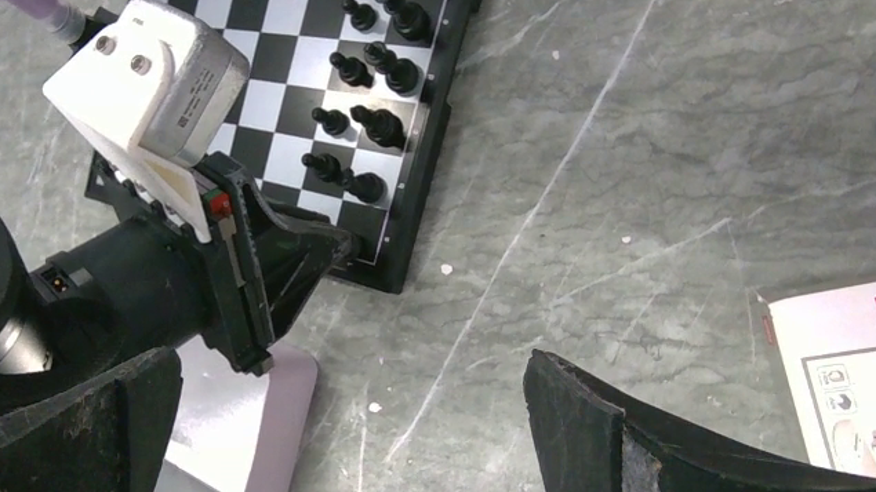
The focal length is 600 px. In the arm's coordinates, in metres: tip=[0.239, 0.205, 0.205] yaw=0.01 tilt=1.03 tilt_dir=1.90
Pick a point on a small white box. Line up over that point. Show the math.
Small white box: pixel (857, 335)
Going straight down, the gripper lands at: (537, 350)
Error right in the image ~ 0.133 m
Error up in the image ~ 0.008 m
Image right, in the arm's axes = (cos(yaw), sin(yaw)) = (cos(0.01), sin(0.01)) = (1.000, 0.010)
Image up, in the arm's axes = (-sin(yaw), cos(yaw)) = (-0.010, 1.000)
Move = error right * image right + error up * image up = 0.133 * (1.000, 0.010) + 0.008 * (-0.010, 1.000) = (0.133, 0.009) m
Goal = tip + move = (0.239, 0.205) + (0.133, 0.009) = (0.372, 0.214) m
Length of the move = sqrt(0.133**2 + 0.009**2) = 0.133 m
Lined up already (within 0.02 m)? 0.133 >= 0.02, so no
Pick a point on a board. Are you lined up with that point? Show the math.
Board: pixel (268, 3)
Going straight down, the gripper lands at: (537, 350)
Error right in the image ~ -0.166 m
Error up in the image ~ 0.228 m
Image right, in the arm's axes = (cos(yaw), sin(yaw)) = (cos(0.01), sin(0.01)) = (1.000, 0.010)
Image up, in the arm's axes = (-sin(yaw), cos(yaw)) = (-0.010, 1.000)
Move = error right * image right + error up * image up = -0.166 * (1.000, 0.010) + 0.228 * (-0.010, 1.000) = (-0.168, 0.226) m
Goal = tip + move = (0.239, 0.205) + (-0.168, 0.226) = (0.071, 0.431) m
Length of the move = sqrt((-0.168)**2 + 0.226**2) = 0.282 m
Lined up (within 0.02 m)? 0.282 >= 0.02, so no
